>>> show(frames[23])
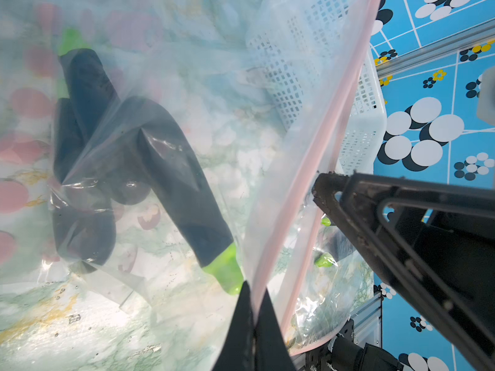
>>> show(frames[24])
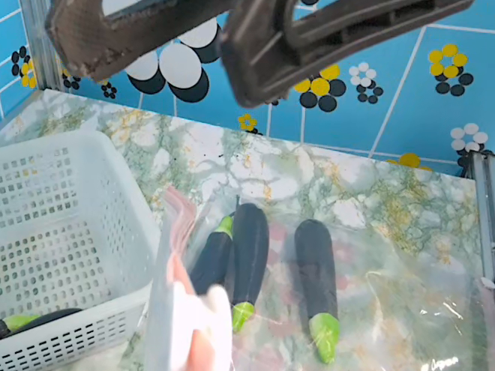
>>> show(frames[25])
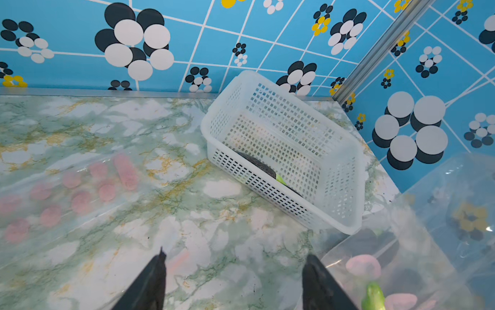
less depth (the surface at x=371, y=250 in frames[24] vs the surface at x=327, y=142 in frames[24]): The surface at x=371, y=250 in frames[24]
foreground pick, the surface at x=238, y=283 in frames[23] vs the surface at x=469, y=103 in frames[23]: The surface at x=238, y=283 in frames[23]
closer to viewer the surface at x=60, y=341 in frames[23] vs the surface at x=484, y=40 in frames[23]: The surface at x=60, y=341 in frames[23]
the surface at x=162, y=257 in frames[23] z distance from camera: 0.270 meters
